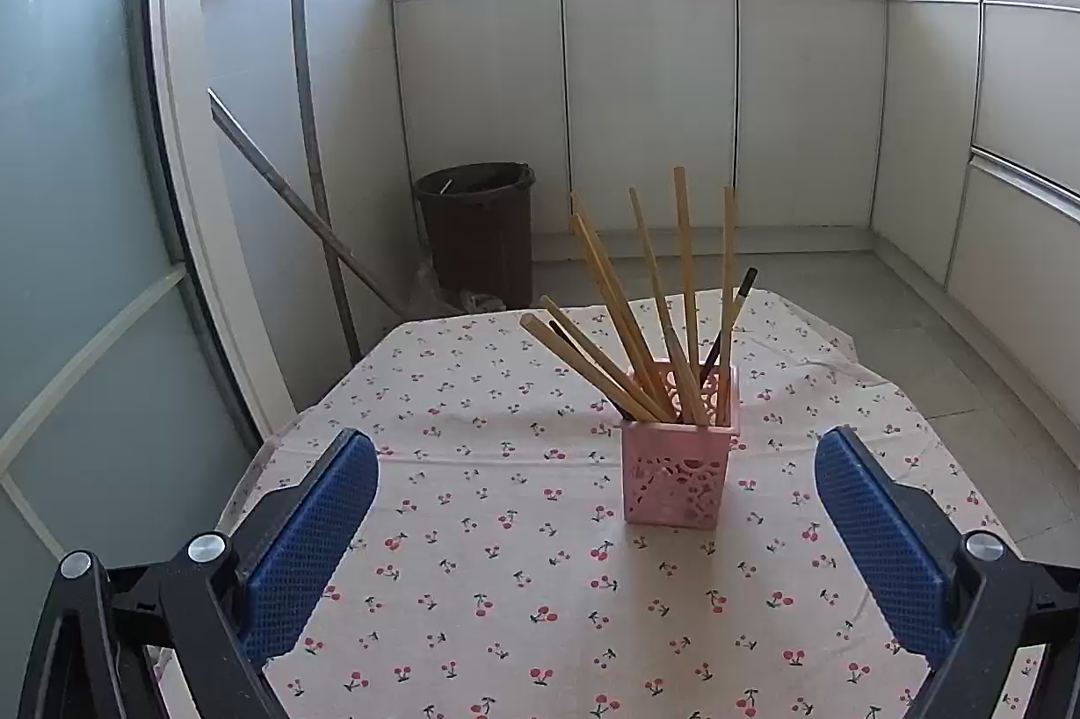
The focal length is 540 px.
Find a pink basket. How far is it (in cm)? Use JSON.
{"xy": [675, 465], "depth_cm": 33.3}
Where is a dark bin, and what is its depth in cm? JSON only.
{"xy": [474, 208], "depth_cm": 102.1}
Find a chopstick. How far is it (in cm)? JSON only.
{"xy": [689, 406], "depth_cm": 35.6}
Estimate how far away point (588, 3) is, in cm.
110.6
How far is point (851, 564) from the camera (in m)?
0.313
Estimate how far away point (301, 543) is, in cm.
7.3
